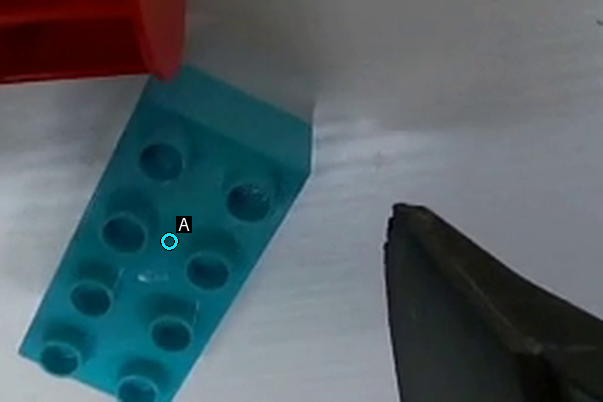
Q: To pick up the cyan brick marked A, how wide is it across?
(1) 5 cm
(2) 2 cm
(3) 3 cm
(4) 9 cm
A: (3) 3 cm
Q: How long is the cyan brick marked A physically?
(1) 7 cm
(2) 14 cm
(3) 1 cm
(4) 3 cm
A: (1) 7 cm
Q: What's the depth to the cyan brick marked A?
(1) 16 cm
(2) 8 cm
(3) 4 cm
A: (1) 16 cm
